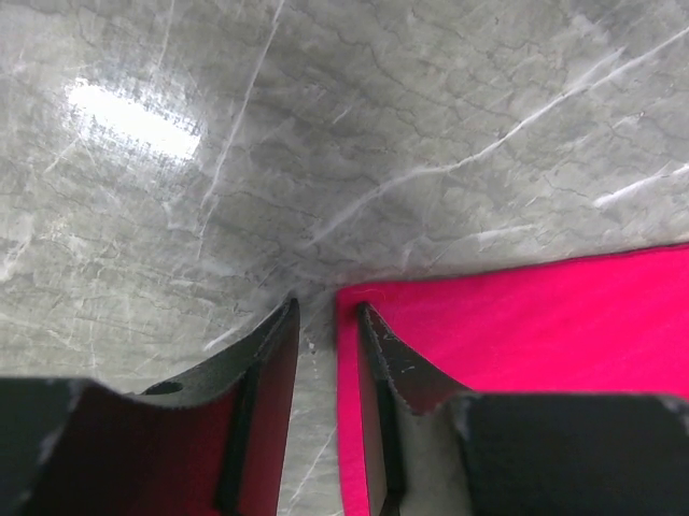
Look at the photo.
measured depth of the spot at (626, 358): 197 mm
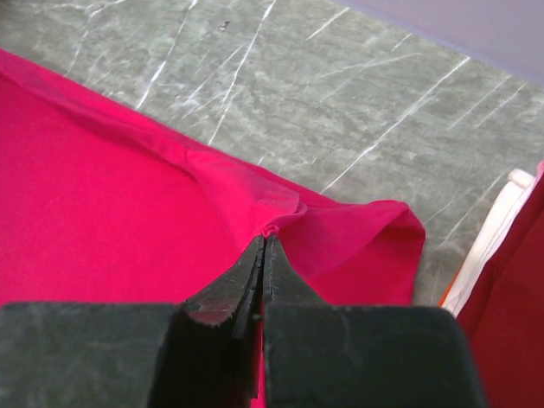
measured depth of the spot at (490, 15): 362 mm
